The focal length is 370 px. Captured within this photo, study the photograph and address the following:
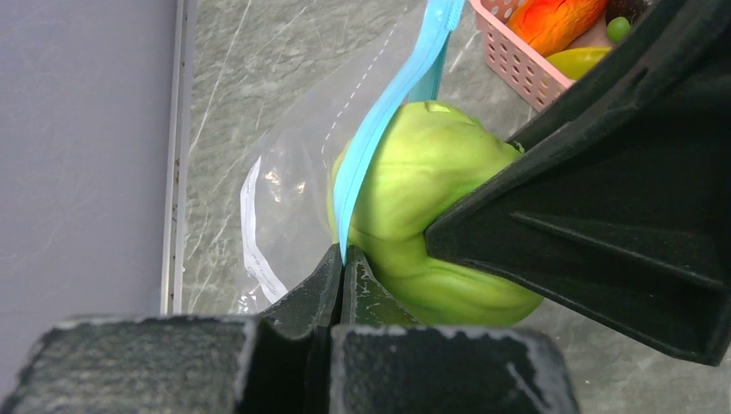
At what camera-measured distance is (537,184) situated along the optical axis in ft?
0.324

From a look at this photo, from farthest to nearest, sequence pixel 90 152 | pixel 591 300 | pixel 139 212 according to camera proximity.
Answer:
pixel 139 212
pixel 90 152
pixel 591 300

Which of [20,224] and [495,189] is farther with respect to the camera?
[20,224]

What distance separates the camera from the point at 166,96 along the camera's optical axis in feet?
1.659

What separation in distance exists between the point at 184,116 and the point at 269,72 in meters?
0.136

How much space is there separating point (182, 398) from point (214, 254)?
0.402 m

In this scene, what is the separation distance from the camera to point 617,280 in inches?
3.94

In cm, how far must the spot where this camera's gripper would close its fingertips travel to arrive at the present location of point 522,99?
27.0

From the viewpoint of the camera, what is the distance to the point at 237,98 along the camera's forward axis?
0.437 m

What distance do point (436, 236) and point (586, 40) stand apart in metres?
0.291

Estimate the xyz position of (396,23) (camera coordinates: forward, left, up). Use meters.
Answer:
(0.393, -0.034, 0.197)

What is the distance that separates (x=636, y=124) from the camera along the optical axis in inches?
3.04

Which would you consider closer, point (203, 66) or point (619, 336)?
point (619, 336)

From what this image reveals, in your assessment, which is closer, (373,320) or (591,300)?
(373,320)

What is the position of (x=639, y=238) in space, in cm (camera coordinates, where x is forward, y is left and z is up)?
(8.8, -6.6, -0.7)

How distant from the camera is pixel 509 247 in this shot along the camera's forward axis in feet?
0.379

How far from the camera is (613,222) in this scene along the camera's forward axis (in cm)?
9.2

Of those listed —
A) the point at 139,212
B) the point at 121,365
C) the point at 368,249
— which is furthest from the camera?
the point at 139,212

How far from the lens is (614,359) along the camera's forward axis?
0.910 feet

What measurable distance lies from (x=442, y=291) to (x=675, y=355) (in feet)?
0.215

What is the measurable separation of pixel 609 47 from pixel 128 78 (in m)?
0.507

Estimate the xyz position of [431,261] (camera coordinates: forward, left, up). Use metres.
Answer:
(0.136, -0.024, -0.019)

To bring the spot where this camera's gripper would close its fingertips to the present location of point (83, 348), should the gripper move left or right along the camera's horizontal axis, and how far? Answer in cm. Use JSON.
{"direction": "left", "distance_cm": 1.9}

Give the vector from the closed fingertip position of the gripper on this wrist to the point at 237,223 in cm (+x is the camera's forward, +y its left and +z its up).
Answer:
(25.1, 13.1, 0.2)

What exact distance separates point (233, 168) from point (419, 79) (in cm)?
32.6

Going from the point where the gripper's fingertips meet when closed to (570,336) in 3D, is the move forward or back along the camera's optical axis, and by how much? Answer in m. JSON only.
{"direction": "forward", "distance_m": 0.139}

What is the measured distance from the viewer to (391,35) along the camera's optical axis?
0.385 meters
